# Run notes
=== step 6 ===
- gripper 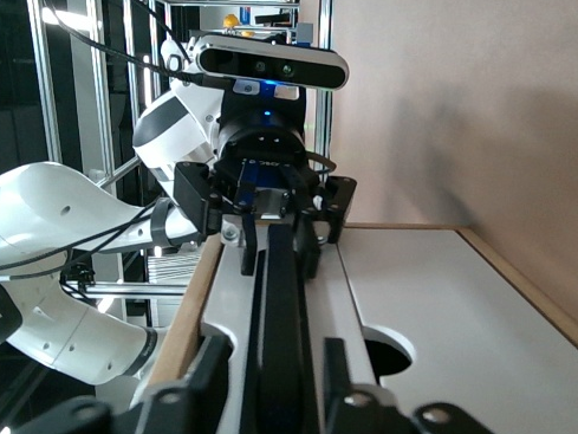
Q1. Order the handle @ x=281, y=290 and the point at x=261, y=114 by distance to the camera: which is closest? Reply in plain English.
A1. That would be the handle @ x=281, y=290.

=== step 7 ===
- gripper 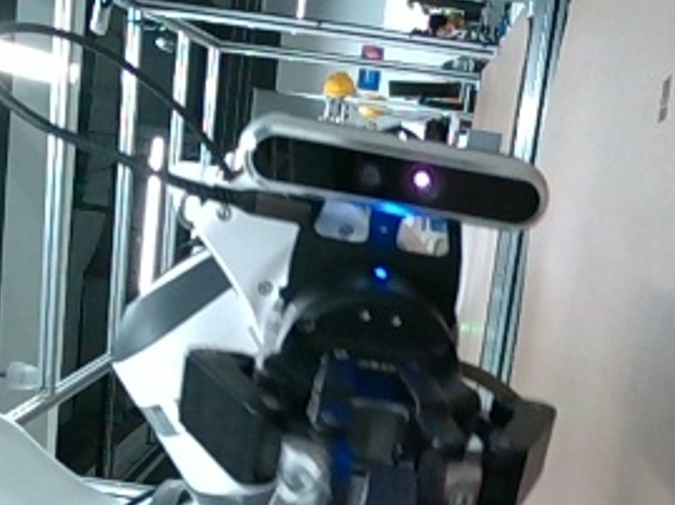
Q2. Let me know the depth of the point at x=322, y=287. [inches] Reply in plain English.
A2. Roughly 12 inches from the viewpoint.

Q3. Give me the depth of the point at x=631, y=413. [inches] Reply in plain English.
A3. It's 25 inches away.

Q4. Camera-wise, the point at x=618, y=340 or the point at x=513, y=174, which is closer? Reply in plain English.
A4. Pretty sure it's the point at x=513, y=174.

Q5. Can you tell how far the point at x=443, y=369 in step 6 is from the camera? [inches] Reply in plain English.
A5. 7 inches, roughly.

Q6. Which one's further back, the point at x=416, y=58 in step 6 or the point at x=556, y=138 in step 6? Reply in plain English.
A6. The point at x=416, y=58 in step 6 is further.

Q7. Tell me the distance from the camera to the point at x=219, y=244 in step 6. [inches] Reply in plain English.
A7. 12 inches or so.

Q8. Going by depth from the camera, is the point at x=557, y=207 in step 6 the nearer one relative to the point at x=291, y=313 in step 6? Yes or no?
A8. No

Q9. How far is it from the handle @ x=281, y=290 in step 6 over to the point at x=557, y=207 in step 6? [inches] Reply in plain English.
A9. I get 6 inches.

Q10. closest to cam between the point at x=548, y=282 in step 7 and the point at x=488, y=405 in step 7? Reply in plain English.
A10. That's the point at x=488, y=405 in step 7.

